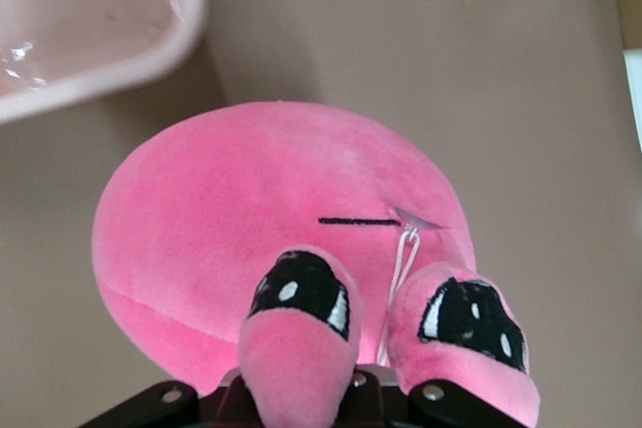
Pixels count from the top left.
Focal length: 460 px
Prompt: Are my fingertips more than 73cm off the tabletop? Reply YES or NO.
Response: NO

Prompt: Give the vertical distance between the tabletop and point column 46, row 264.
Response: 0.0cm

